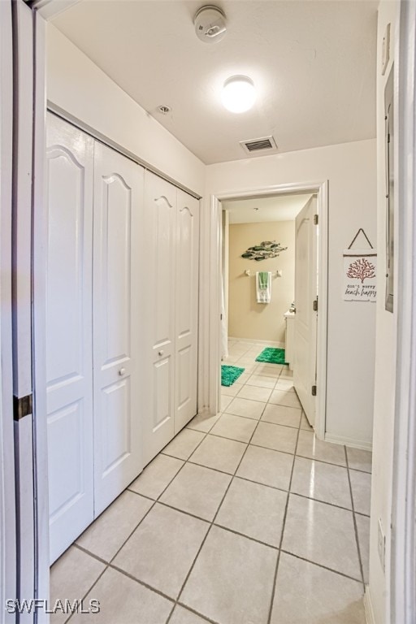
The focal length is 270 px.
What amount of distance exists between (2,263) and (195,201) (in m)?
2.01

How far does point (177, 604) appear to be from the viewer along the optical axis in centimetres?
109

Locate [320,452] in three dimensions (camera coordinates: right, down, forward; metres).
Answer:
(0.88, 1.10, 2.11)

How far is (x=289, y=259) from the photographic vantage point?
17.3ft

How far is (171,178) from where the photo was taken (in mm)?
2031

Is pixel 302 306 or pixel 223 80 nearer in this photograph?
pixel 223 80

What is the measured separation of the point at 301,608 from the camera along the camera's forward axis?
1085 mm

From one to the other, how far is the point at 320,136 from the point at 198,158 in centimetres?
101

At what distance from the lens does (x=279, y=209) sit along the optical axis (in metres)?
4.46

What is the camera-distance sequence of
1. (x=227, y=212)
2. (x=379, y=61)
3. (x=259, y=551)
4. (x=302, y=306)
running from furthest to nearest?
(x=227, y=212)
(x=302, y=306)
(x=259, y=551)
(x=379, y=61)

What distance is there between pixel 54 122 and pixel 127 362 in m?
1.27

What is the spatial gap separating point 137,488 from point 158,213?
6.08 ft

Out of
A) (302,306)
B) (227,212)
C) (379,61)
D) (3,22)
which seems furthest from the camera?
(227,212)

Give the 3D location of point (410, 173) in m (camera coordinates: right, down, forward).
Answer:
(0.32, -0.22, 0.42)

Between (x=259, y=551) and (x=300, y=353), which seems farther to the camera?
(x=300, y=353)

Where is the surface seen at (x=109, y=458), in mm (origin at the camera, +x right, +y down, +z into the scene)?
(-574, 853, 1570)

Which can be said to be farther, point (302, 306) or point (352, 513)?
point (302, 306)

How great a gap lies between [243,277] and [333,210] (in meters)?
3.50

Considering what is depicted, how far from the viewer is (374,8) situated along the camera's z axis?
110 cm

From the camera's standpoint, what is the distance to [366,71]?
55.6 inches

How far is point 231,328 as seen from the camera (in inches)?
230

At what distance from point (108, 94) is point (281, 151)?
143 centimetres

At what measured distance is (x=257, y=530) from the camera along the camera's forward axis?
56.3 inches
